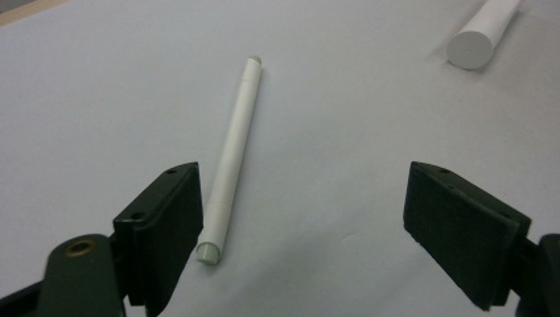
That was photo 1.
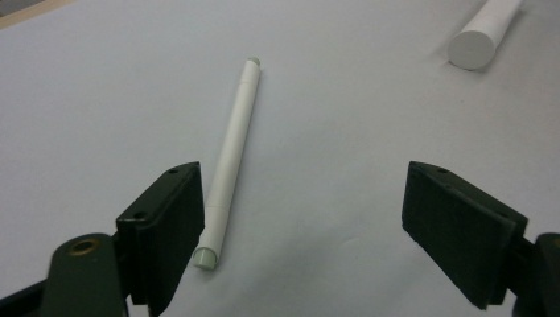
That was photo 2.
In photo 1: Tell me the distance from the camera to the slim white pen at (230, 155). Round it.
7 inches
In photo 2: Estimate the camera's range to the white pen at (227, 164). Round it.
7 inches
